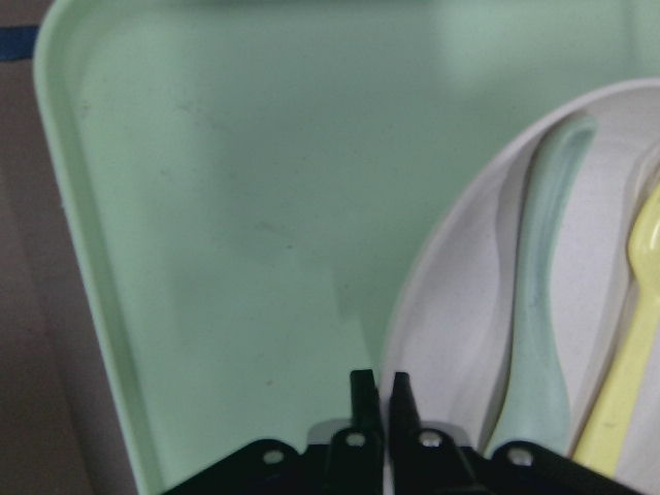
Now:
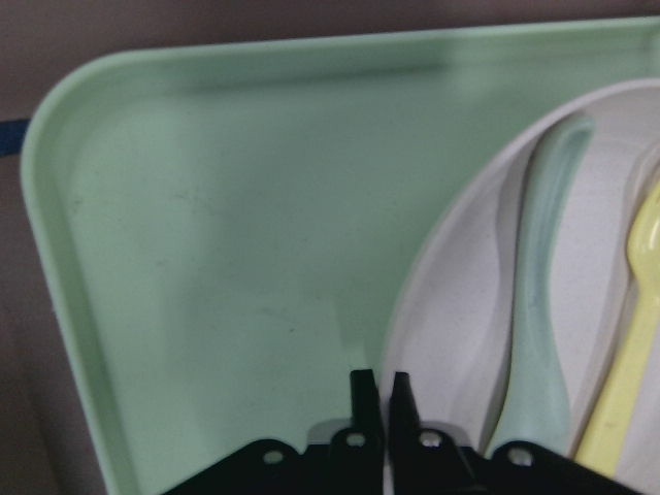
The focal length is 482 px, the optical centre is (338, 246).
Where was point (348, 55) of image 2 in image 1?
out of view
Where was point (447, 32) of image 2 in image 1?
out of view
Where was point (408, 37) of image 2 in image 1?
out of view
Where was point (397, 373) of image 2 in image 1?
on the gripper
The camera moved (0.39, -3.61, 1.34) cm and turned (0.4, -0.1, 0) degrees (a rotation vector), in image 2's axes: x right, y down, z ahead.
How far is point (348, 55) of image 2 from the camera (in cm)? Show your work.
In image 1: out of view, so can't triangulate
Depth by eye ≈ 17.4 cm
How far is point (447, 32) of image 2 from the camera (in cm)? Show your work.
In image 1: out of view, so can't triangulate
Depth by eye ≈ 18.3 cm
